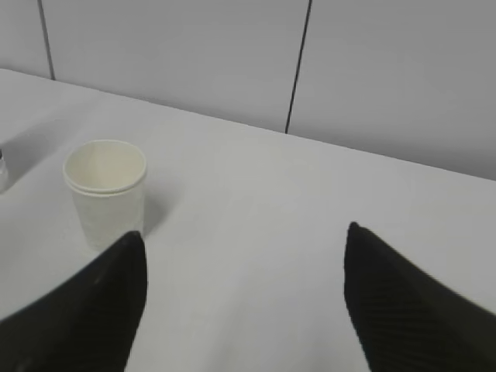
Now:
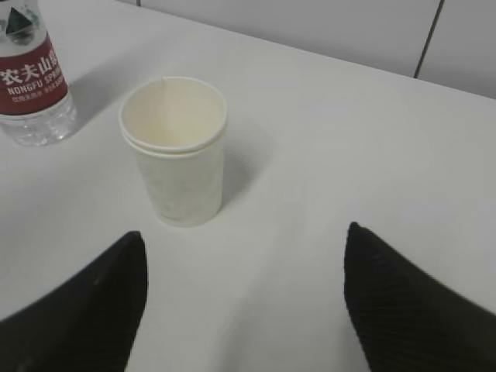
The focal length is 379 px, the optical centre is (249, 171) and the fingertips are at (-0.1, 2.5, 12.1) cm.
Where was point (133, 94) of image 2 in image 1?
[73, 152]
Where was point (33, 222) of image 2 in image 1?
out of view
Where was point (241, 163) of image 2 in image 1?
[157, 201]
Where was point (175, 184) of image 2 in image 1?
[109, 215]
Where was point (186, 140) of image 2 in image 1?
[115, 184]
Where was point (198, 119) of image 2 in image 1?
[122, 169]
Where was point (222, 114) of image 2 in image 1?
[142, 164]
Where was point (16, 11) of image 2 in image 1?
out of view
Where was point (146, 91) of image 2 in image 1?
[82, 150]
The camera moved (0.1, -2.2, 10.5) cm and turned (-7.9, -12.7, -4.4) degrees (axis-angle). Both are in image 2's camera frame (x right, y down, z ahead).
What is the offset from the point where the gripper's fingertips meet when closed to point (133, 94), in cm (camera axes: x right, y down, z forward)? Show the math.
Match in image 1: (73, 152)
Lens distortion: small
Without the rotation = (73, 152) rotated by (7.9, 12.7, 4.4) degrees = (169, 92)
Shift in x = 169 − 133 = 36 px
Pixels from centre = 169 − 249 = -80 px
Depth = (focal length × move right − pixels from centre × move ahead) ÷ shift = (379 × 0.1 − (-80) × 10.5) ÷ 36 = (37.9 − (-840)) ÷ 36 = 877.9 ÷ 36 = 24.4 cm
Right of the camera = (x − centre x) × depth ÷ focal length = (133 − 249) × 24.4 ÷ 379 = -7.5 cm
Down from the camera = (y − centre y) × depth ÷ focal length = (94 − 171) × 24.4 ÷ 379 = -5.0 cm
From the fingertips = (right, down, depth) − fingertips = (-7.5, -5.0, 24.4) − (-0.1, 2.5, 12.1) = (-7.4, -7.5, 12.3) cm
Would closing now pinch that exact spot? no
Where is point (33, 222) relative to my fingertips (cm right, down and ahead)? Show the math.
Match in image 1: out of view, so can't triangulate
Depth ≈ 28.2 cm
Right of the camera ≈ -15.9 cm
Down from the camera ≈ 3.7 cm
From the fingertips = (right, down, depth) − fingertips = (-15.9, 3.7, 28.2) − (-0.1, 2.5, 12.1) = (-15.8, 1.2, 16.1) cm
Would closing now pinch that exact spot? no
